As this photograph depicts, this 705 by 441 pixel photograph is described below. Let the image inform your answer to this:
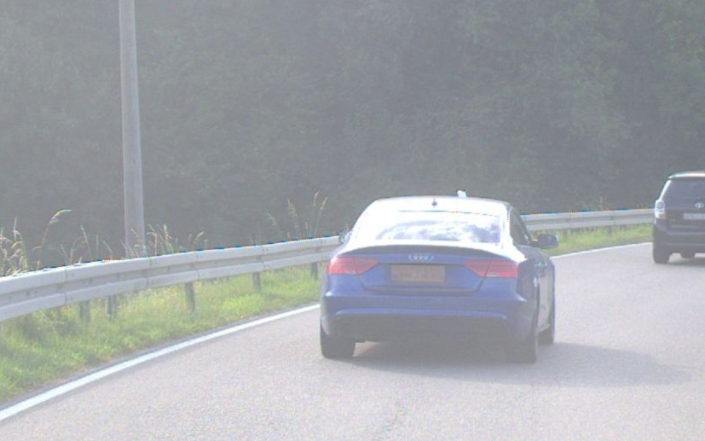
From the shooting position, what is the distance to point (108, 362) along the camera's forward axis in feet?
76.0

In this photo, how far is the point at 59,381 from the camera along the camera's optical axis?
69.0 feet

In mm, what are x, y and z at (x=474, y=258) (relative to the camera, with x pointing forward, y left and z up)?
(23071, -961, -301)

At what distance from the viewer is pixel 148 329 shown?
26530 mm

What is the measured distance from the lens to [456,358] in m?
25.2

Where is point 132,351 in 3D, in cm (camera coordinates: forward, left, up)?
(2439, 183, -109)

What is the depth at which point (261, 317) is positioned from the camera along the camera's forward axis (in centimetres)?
3052

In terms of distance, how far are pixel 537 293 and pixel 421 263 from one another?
95 centimetres

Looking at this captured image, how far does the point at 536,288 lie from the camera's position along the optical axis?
23204mm

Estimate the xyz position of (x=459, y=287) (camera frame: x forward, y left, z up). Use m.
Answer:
(23.23, -0.85, -0.53)

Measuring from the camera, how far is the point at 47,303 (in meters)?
22.6

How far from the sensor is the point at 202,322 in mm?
28486

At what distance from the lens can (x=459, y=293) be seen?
2296cm
